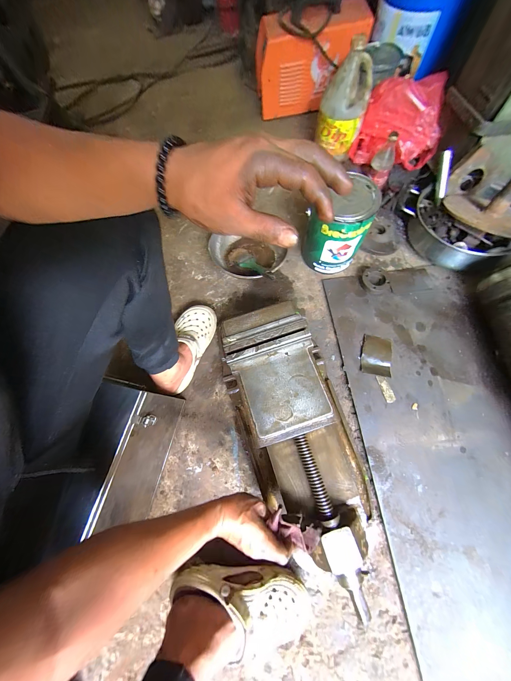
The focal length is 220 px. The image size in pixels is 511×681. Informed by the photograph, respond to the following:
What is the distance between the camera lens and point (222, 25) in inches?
54.87

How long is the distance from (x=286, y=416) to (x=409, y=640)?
510mm

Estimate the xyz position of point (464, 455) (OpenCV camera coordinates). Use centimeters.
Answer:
(49.6, 27.4, 53.0)

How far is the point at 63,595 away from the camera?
0.194m

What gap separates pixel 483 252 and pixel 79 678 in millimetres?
1303

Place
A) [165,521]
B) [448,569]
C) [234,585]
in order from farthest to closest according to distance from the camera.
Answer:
[448,569] → [234,585] → [165,521]

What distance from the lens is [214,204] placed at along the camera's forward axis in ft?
0.575

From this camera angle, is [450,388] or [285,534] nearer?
[285,534]

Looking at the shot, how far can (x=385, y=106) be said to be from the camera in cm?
70.1

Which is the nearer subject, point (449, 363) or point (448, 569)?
point (448, 569)

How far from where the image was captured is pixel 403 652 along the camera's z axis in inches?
17.47

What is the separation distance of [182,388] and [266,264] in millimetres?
474

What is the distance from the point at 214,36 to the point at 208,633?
2704mm

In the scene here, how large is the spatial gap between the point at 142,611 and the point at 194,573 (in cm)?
15.3

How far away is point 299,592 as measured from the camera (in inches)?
17.12

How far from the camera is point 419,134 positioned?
707 mm

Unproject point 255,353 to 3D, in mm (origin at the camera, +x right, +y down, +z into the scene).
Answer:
(0, 30, 505)

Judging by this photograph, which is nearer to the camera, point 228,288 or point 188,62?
point 228,288

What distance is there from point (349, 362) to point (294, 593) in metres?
0.500

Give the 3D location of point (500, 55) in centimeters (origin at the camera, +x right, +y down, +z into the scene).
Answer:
(57.4, -66.7, 52.4)

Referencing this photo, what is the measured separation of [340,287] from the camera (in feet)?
2.266

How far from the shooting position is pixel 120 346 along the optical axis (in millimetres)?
684

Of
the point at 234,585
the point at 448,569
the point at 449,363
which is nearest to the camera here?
the point at 234,585
